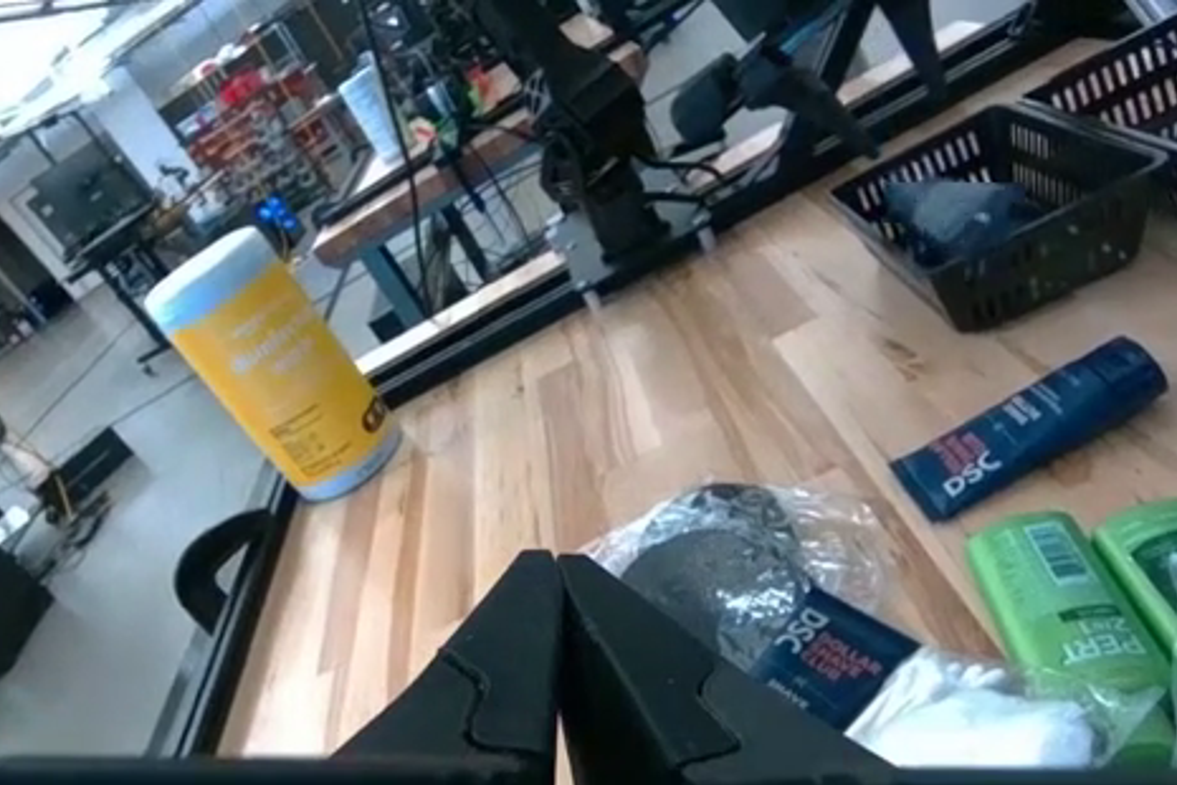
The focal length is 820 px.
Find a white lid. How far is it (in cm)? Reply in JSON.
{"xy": [216, 274], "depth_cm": 61.2}
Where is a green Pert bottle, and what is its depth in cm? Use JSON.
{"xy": [1066, 619], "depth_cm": 26.2}
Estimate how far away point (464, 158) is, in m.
1.666
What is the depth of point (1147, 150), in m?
0.378
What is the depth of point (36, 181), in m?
4.943
